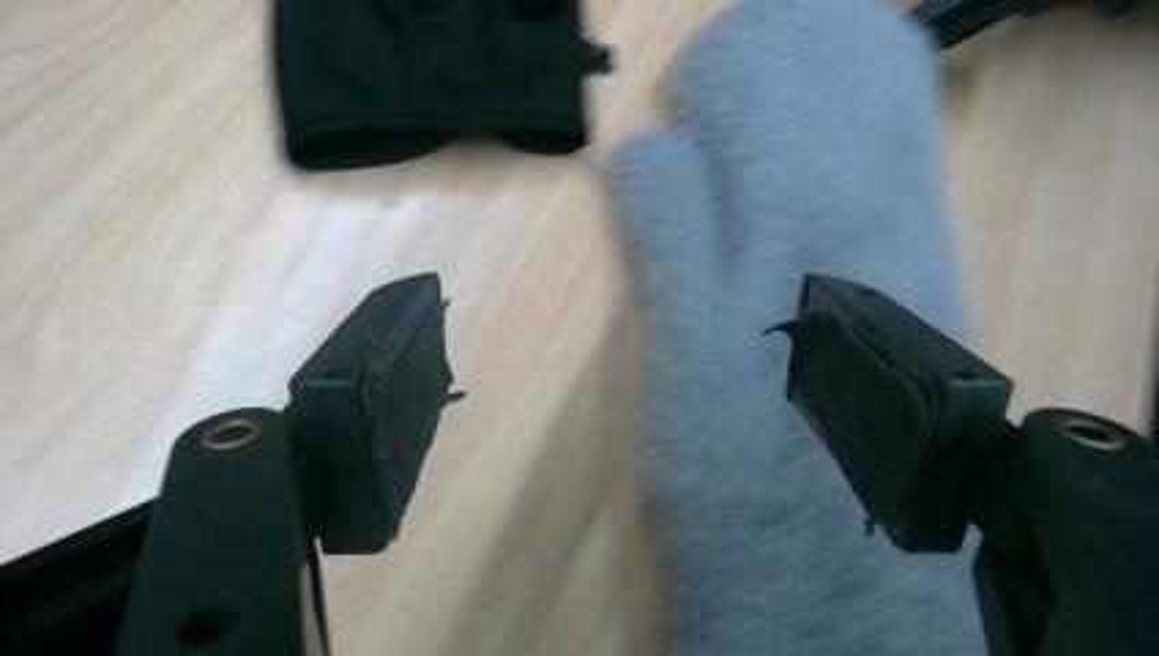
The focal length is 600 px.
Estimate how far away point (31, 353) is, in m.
0.145
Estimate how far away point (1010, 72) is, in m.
0.237
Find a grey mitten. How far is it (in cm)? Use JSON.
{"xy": [832, 586], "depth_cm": 13.3}
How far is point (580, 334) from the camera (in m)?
0.168
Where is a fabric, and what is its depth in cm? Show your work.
Pixel: (403, 72)
Edges: (280, 84), (580, 84)
Apparent size = 580 - 280 = 300 px
Real size ~ 8.7 cm
Depth = focal length * real size / apparent size = 600 * 8.7 / 300 = 17.4 cm
